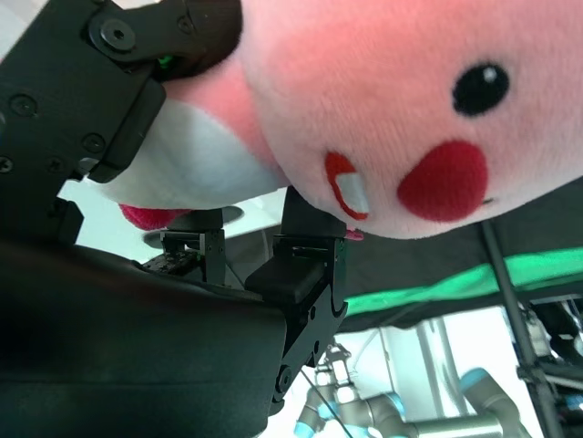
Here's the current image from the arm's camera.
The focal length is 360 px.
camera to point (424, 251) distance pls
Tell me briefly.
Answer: About 0.579 meters.
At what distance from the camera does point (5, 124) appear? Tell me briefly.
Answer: The depth is 0.056 meters.
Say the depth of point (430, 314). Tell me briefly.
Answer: About 0.776 meters from the camera.
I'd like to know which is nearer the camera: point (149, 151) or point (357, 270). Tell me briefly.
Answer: I'd say point (149, 151).
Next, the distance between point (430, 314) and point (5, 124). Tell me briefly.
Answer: About 0.825 meters.
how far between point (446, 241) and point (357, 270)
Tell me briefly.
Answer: I get 0.150 meters.
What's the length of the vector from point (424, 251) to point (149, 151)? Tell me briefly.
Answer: Roughly 0.557 meters in a straight line.
